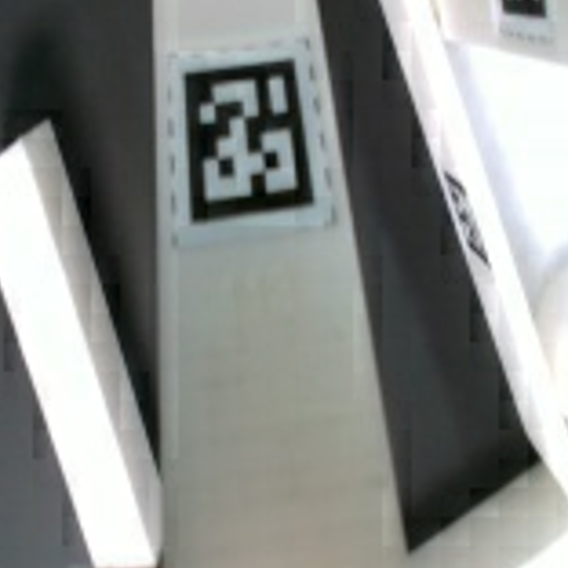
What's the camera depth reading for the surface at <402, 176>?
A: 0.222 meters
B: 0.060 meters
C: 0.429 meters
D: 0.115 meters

A

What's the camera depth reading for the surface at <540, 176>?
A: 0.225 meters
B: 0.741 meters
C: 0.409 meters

A

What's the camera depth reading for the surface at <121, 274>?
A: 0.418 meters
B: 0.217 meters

B

